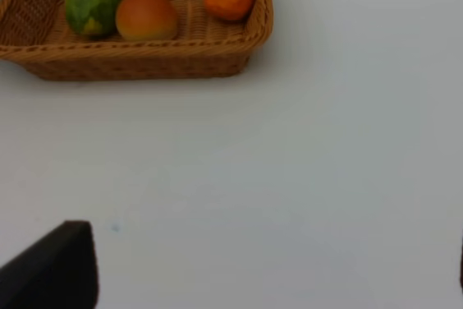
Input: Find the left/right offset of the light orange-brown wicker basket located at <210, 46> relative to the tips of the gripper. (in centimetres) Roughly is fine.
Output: 5 left
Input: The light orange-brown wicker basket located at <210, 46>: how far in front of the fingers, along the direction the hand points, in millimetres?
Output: 372
